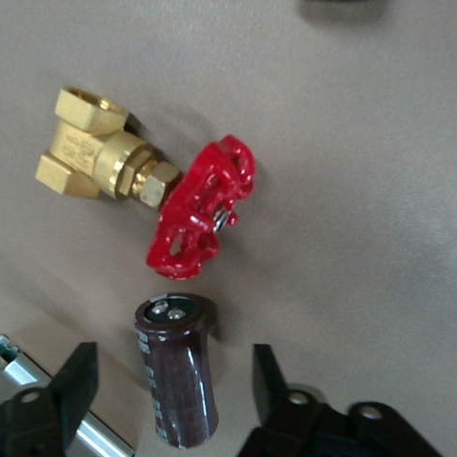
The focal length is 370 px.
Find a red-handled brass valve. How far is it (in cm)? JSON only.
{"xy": [199, 219], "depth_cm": 10.6}
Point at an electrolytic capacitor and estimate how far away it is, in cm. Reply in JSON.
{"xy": [178, 381], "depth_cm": 14.8}
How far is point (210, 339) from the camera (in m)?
0.173
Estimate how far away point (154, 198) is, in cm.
12.4
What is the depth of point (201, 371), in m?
0.151
